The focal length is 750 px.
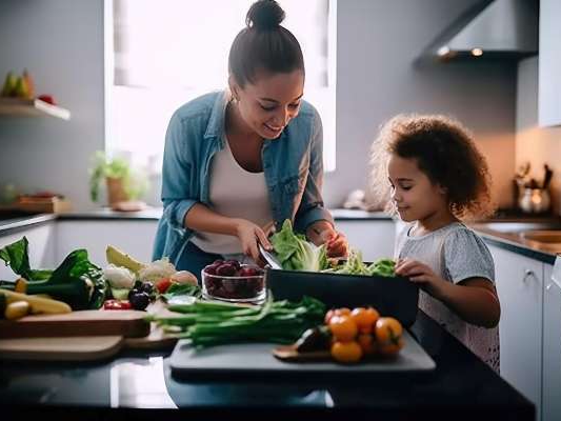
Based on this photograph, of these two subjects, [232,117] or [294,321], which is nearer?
[294,321]

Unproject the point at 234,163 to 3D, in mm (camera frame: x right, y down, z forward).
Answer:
(-129, -131, 2083)

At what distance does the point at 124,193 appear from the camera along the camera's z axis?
13.5 feet

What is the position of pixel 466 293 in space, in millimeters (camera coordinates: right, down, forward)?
(356, 158, 1421)

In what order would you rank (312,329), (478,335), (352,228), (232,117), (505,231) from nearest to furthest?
(312,329), (478,335), (232,117), (505,231), (352,228)

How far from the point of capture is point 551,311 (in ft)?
7.81

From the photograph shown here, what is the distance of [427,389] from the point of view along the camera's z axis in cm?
96

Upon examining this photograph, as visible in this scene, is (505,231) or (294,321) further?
(505,231)

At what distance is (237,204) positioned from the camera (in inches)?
84.2

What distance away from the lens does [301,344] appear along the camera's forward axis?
3.44 feet

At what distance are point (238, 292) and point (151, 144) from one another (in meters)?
3.00

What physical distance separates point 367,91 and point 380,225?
0.89 meters

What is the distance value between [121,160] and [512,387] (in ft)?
11.0

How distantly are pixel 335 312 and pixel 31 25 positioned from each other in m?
3.66

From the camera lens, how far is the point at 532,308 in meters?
2.54

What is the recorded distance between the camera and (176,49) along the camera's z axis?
4.29 metres

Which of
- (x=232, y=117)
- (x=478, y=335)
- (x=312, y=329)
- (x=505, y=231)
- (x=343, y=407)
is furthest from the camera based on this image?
(x=505, y=231)

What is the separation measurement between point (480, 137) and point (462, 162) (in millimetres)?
2652

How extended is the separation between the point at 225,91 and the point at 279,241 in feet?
2.18

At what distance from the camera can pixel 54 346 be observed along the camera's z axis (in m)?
1.13

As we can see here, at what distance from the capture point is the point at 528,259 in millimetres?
2534

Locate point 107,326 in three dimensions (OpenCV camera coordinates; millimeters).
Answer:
(-277, 187, 1203)

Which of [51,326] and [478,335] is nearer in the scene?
[51,326]
